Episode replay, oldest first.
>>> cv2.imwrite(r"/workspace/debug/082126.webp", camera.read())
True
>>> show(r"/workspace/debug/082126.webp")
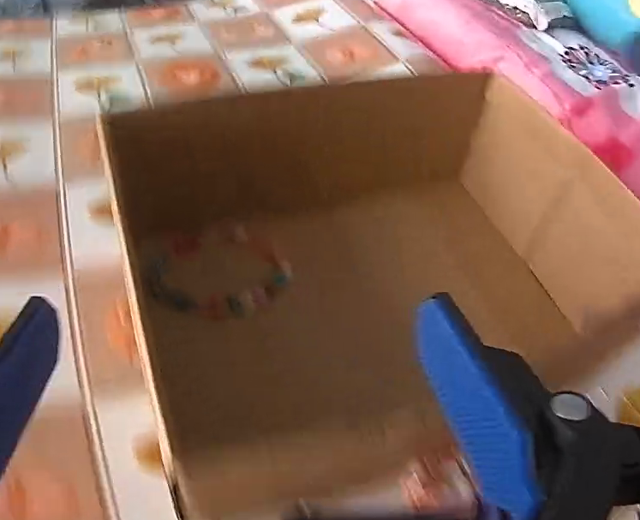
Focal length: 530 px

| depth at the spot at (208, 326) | 12.7 in |
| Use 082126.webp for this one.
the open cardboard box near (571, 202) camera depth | 13.8 in |
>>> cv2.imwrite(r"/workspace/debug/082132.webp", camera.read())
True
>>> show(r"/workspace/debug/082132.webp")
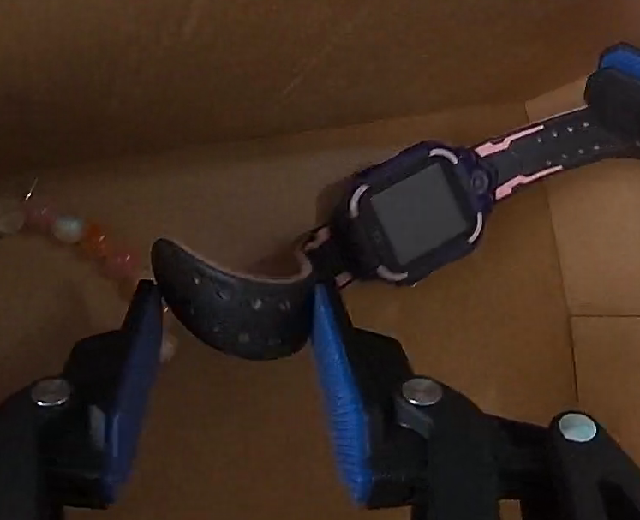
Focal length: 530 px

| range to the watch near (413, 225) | 6.8 in |
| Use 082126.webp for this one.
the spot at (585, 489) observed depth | 2.5 in |
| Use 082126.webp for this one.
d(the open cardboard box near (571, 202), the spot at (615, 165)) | 7.1 in |
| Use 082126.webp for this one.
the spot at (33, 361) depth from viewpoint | 3.5 in |
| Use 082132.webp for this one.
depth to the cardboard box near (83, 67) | 3.4 in |
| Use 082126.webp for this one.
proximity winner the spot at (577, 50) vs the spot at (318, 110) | The spot at (318, 110) |
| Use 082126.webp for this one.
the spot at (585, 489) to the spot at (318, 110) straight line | 12.6 in |
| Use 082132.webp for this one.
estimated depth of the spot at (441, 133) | 8.2 in |
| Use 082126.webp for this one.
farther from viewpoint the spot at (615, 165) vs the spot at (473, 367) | The spot at (615, 165) |
